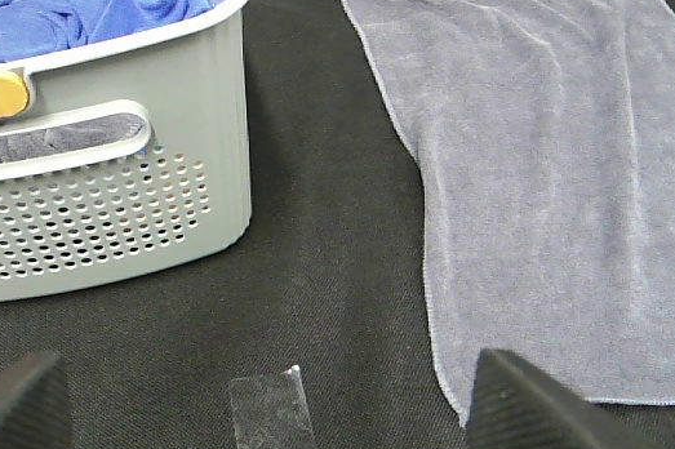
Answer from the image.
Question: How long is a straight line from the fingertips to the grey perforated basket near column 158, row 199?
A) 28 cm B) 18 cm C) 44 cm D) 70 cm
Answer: A)

